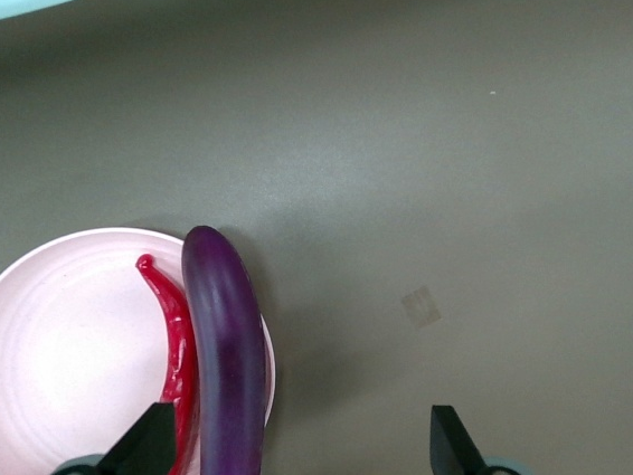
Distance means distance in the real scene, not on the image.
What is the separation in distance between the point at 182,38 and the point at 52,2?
3.40 inches

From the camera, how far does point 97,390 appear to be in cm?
30.1

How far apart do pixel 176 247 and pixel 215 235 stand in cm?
3.9

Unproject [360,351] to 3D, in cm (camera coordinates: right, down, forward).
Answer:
(3.3, 8.6, 32.2)

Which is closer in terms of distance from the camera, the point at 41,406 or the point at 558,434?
the point at 41,406

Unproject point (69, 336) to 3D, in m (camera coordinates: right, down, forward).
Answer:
(-0.168, 0.068, 0.298)

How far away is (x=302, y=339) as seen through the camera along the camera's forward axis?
31.9 cm

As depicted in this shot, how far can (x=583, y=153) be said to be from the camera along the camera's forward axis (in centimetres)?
33.3

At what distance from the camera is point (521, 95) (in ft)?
1.075

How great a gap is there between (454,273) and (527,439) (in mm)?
150

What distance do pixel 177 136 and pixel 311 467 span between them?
0.262 m

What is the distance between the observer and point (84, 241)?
28.3 cm

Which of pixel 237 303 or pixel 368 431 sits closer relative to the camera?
pixel 237 303

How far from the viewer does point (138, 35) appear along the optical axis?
304 millimetres

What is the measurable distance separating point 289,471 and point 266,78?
0.289 meters

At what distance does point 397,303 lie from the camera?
12.75 inches

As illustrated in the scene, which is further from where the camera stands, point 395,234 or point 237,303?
point 395,234

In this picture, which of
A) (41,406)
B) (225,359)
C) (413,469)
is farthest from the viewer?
(413,469)

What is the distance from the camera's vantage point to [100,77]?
302mm

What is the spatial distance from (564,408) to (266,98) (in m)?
0.335

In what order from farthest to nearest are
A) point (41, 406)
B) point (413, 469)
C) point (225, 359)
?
1. point (413, 469)
2. point (41, 406)
3. point (225, 359)

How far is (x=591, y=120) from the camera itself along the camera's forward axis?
333 millimetres

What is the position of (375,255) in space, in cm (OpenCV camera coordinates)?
(4.4, 1.3, 32.1)
